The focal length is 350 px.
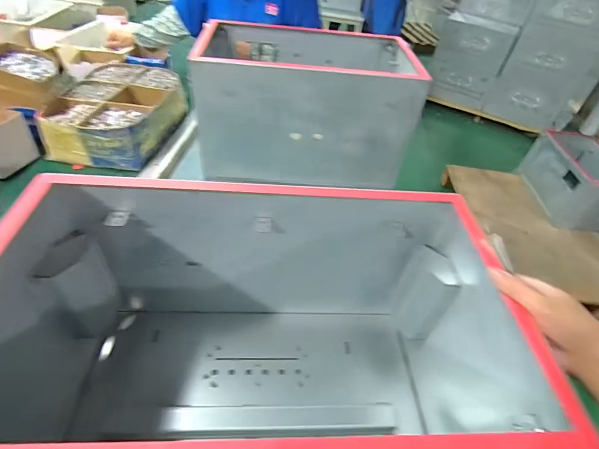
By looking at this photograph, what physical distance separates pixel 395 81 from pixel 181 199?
22.64 inches

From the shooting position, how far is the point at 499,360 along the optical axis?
38.9cm

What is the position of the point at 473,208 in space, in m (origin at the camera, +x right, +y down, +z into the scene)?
(1.006, -0.092, 2.016)

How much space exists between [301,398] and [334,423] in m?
0.062

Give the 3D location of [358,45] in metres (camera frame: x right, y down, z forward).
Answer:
(0.172, -0.518, 1.007)

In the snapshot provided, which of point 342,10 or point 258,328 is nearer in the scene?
point 258,328

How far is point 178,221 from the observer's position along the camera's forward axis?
496 mm

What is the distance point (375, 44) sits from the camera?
39.60 inches

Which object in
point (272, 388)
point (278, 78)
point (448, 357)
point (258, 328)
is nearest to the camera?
point (448, 357)

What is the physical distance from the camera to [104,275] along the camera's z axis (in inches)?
19.06

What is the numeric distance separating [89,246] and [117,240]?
0.067m

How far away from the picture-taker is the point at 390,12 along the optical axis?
7.584ft

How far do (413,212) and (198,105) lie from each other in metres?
0.597

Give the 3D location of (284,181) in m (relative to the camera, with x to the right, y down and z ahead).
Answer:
(-0.042, -0.124, 0.994)

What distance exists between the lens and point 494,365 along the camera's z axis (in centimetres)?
39.6

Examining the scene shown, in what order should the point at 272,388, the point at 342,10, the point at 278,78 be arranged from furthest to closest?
1. the point at 342,10
2. the point at 278,78
3. the point at 272,388

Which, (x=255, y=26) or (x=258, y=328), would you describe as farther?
(x=255, y=26)

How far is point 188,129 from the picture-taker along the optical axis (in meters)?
1.088

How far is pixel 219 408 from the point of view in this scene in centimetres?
52.0

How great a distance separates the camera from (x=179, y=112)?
1085 mm

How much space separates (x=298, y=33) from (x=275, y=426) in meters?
0.980

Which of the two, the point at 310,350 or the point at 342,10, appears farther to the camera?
the point at 342,10

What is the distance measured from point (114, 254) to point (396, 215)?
424 mm
